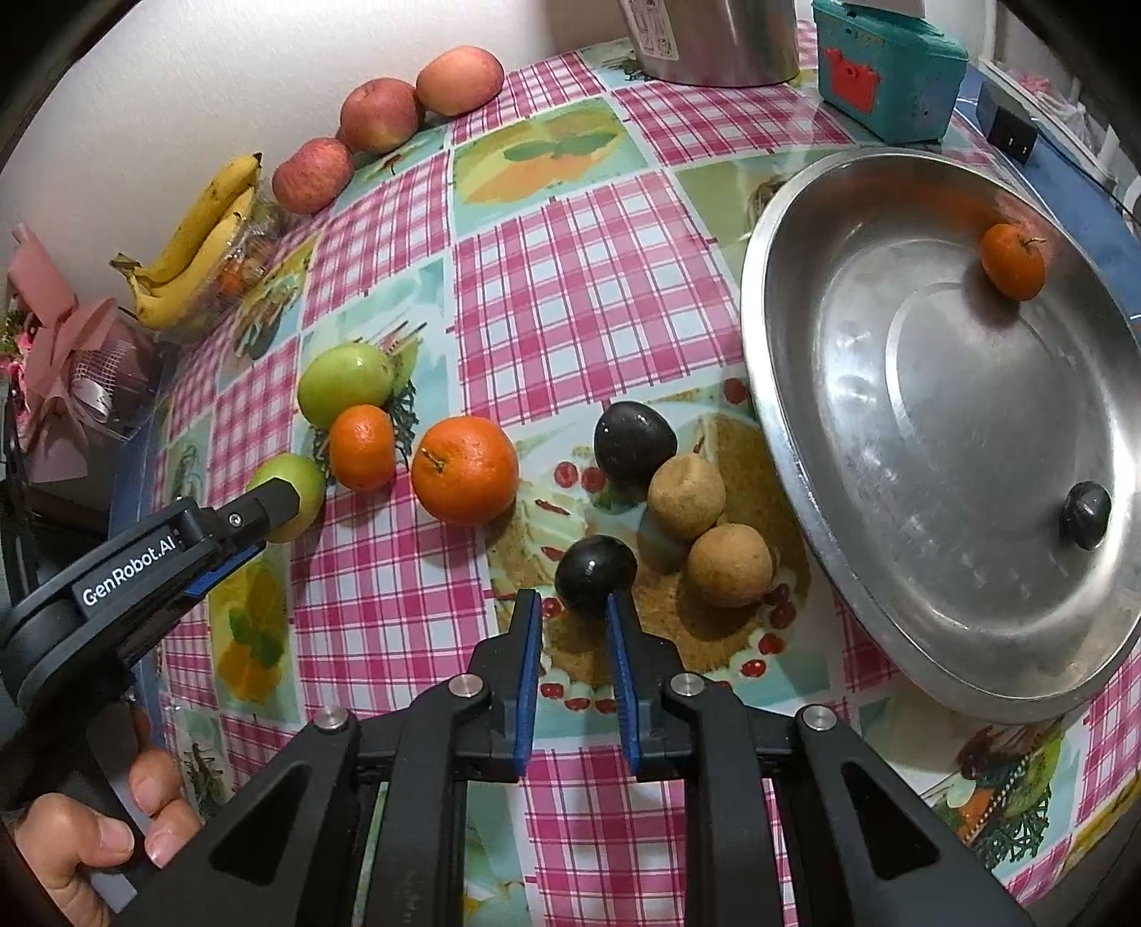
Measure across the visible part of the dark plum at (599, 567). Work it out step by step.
Real span ≈ 2.7 cm
Opposite edges: (565, 606), (622, 542)
Span in the image = sqrt((622 - 565)^2 + (606 - 542)^2) = 86 px
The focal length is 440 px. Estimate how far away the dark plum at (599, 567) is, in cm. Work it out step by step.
Distance from the camera = focal length * real span / span in the image = 440 * 2.7 / 86 = 13.8 cm
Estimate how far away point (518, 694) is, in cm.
8.1
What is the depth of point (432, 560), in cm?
17.4
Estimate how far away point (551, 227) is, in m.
0.193
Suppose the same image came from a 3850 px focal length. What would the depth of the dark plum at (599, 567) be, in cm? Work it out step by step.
Distance from the camera = focal length * real span / span in the image = 3850 * 2.7 / 86 = 120.9 cm
